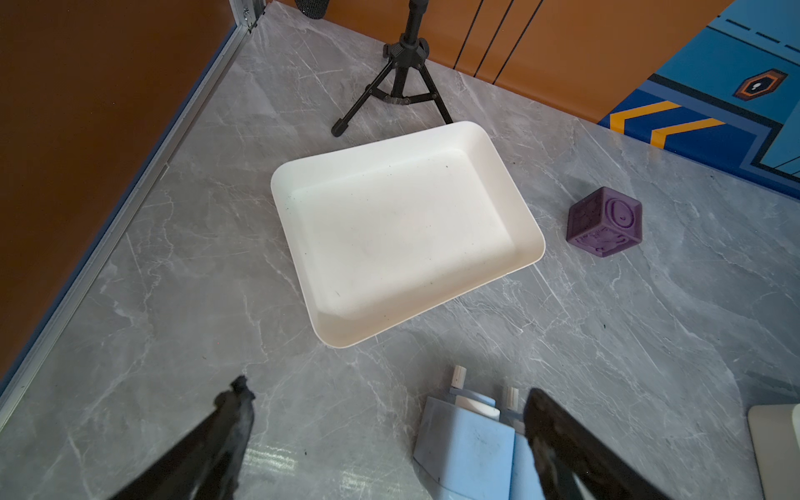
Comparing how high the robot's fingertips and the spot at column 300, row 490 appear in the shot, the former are higher.
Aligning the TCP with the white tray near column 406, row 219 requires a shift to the right.
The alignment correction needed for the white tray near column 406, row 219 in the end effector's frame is 1.8 centimetres to the right and 3.8 centimetres down.
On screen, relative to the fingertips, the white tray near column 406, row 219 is higher.
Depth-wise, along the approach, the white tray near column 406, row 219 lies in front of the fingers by 25.3 centimetres.
